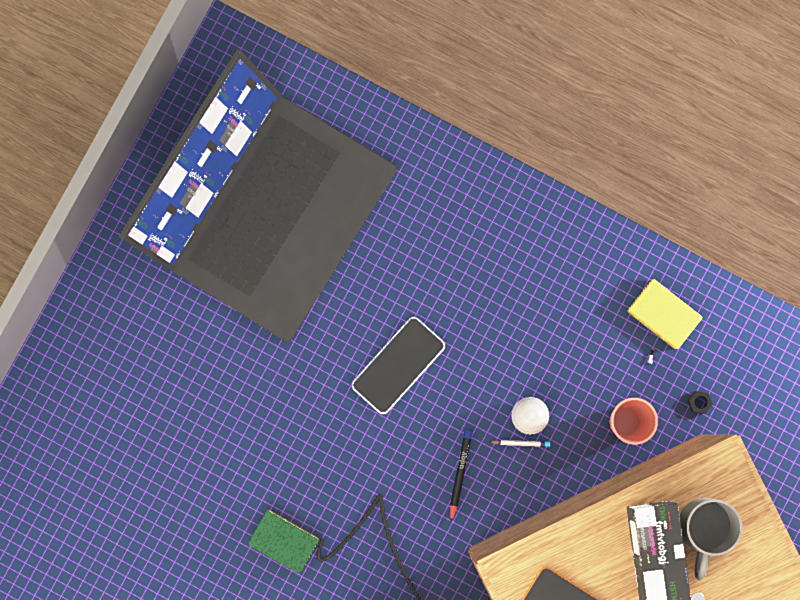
<question>Need depth of the sponge at pixel (664,314) from the camera. Give it in cm. Reply in plain English.</question>
<answer>Looks like 275 cm.</answer>
<question>depth from camera for the phone at pixel (398,365)
Give it in cm. Reply in plain English.</question>
<answer>Its depth is about 277 cm.</answer>
<question>Work out whether point (288,20) or the mug at pixel (709,530) is the more distant one. Reply in plain English.</question>
<answer>Farther: point (288,20)</answer>
